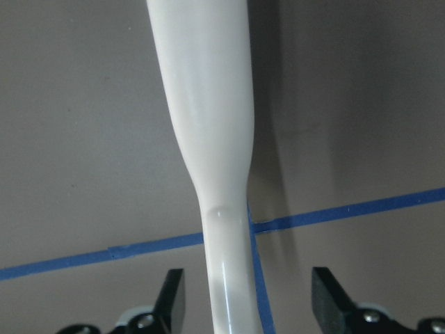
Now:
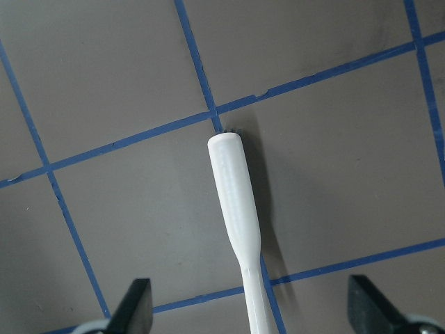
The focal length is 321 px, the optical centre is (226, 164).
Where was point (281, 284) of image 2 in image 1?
[274, 232]
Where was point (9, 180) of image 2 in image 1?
out of view
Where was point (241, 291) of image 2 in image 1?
[198, 243]
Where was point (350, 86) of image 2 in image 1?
out of view
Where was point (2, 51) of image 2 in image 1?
out of view
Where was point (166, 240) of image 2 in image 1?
[40, 136]
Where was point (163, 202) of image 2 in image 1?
[25, 46]
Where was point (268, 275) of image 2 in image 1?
[250, 215]
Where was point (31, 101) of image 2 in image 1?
out of view
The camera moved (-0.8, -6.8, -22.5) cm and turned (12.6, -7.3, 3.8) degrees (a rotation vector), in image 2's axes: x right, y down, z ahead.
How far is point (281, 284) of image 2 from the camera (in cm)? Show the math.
Match in image 1: (274, 232)
Lens distortion: small
Corrected for the turn = (274, 232) rotated by (-12.6, 7.3, -3.8) degrees = (330, 309)
Disparity in x = 330 - 281 = 49 px
Pixels from centre = 330 - 226 = 104 px
Depth = (focal length × move right - pixels from centre × move ahead) / disparity = (321 × (-0.8) - 104 × (-22.5)) / 49 = (-256.8 - (-2340)) / 49 = 2083.2 / 49 = 42.5 cm
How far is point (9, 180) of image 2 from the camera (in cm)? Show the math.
Match in image 1: out of view, so can't triangulate
Depth ≈ 44.3 cm
